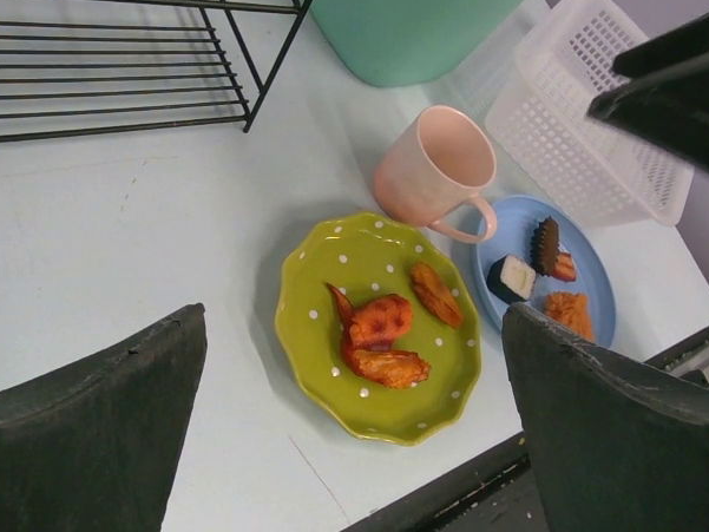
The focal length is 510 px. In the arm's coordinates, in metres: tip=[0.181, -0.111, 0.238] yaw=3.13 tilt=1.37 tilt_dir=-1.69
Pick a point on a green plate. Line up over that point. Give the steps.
Green plate: pixel (356, 254)
Going straight down, the gripper lands at: (194, 425)
Error right in the image ≈ 0.118 m
Error up in the image ≈ 0.151 m
Image right, in the arm's axes = (cos(yaw), sin(yaw)) = (cos(3.13), sin(3.13)) = (-1.000, 0.012)
Image up, in the arm's axes = (-sin(yaw), cos(yaw)) = (-0.012, -1.000)
Move = error right × image right + error up × image up = 0.118 × (-1.000, 0.012) + 0.151 × (-0.012, -1.000) = (-0.120, -0.150) m
New position = tip + move = (0.181, -0.111) + (-0.120, -0.150) = (0.061, -0.261) m
Length of the move = √((-0.120)² + (-0.150)²) = 0.192 m
Lined up before moving (within 0.02 m)? 0.192 ≥ 0.02, so no
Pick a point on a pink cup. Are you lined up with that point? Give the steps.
Pink cup: pixel (419, 198)
Going straight down, the gripper lands at: (194, 425)
Error right in the image ≈ 0.162 m
Error up in the image ≈ 0.200 m
Image right, in the arm's axes = (cos(yaw), sin(yaw)) = (cos(3.13), sin(3.13)) = (-1.000, 0.012)
Image up, in the arm's axes = (-sin(yaw), cos(yaw)) = (-0.012, -1.000)
Move = error right × image right + error up × image up = 0.162 × (-1.000, 0.012) + 0.200 × (-0.012, -1.000) = (-0.164, -0.198) m
New position = tip + move = (0.181, -0.111) + (-0.164, -0.198) = (0.017, -0.309) m
Length of the move = √((-0.164)² + (-0.198)²) = 0.257 m
Lined up (within 0.02 m)? 0.257 ≥ 0.02, so no
